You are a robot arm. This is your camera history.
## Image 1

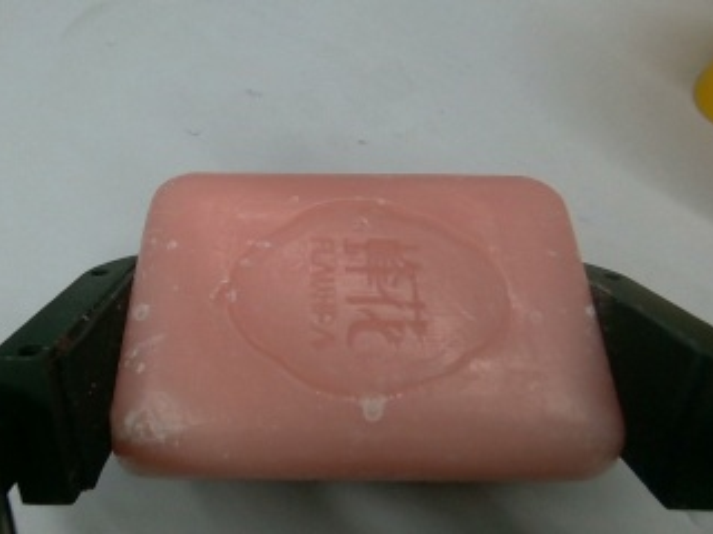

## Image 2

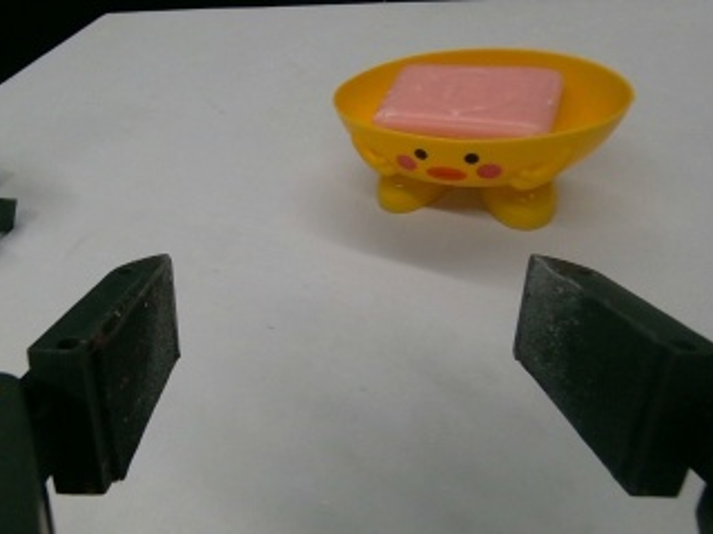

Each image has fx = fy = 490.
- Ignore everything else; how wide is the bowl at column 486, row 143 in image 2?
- 0.104 m wide.
